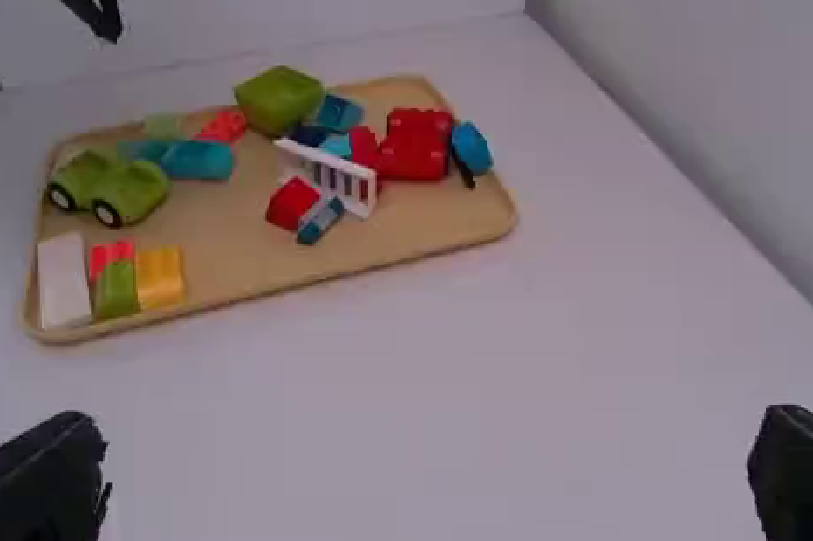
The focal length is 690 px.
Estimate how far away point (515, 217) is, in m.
0.56
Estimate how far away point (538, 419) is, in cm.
42.4
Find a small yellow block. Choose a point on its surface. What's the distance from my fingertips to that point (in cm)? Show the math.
Where the fingertips would meet: at (431, 447), depth ~ 9.5 cm
Small yellow block: at (163, 288), depth ~ 48.9 cm
Forward = object depth - fingertip depth = 48.9 - 9.5 = 39.4 cm
Right of the fingertips ~ -18.9 cm
Down from the fingertips ~ 3.1 cm
Total distance = sqrt(forward**2 + right**2 + down**2) = sqrt(39.4**2 + (-18.9)**2 + 3.1**2) = 43.8 cm
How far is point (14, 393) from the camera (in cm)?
44.3
